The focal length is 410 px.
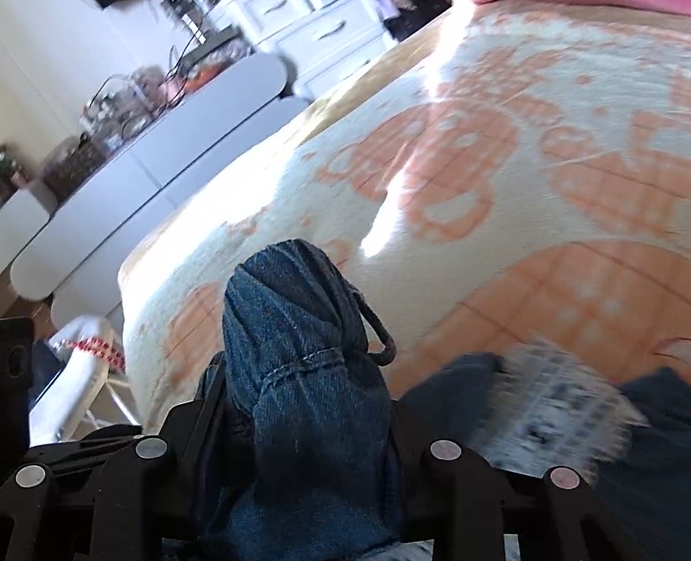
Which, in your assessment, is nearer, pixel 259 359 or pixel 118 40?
pixel 259 359

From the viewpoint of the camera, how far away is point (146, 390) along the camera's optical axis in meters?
0.343

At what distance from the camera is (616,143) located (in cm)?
27.2

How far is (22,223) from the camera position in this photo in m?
0.939

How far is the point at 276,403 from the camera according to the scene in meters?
0.084

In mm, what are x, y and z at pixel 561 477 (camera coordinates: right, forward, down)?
(45, 67, 39)

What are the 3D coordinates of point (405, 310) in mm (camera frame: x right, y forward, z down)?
(40, 272, 20)

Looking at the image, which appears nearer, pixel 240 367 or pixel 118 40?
pixel 240 367

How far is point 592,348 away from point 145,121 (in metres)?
1.520

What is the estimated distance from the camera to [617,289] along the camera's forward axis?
0.658 ft

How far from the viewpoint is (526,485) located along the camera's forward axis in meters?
0.072

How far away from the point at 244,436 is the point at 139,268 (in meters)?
0.566

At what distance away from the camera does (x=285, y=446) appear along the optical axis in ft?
0.267

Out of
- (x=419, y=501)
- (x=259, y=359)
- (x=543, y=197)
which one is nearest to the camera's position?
(x=419, y=501)

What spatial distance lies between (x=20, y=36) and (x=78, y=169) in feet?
2.049

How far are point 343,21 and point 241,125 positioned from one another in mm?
594

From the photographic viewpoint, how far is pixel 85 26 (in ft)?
3.547
